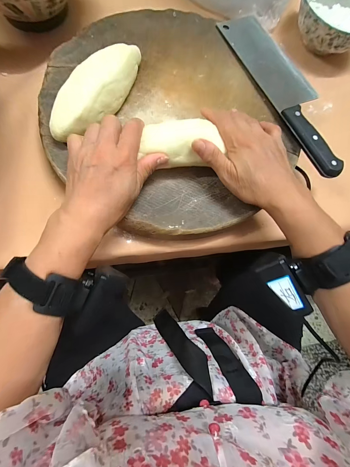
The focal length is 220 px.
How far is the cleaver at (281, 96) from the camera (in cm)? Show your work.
Edge pixels: (233, 19), (341, 172)
Actual size ≈ 27.2 cm
Size in pixels = sqrt((341 - 233)^2 + (172 - 19)^2) = 187 px
Depth = focal length * actual size / size in pixels = 220 * 27.2 / 187 = 32.0 cm
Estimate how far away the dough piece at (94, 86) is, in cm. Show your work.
Edge pixels: (128, 44), (59, 141)
Actual size ≈ 15.0 cm
Size in pixels = sqrt((128 - 59)^2 + (141 - 44)^2) = 119 px
Depth = focal length * actual size / size in pixels = 220 * 15.0 / 119 = 27.7 cm
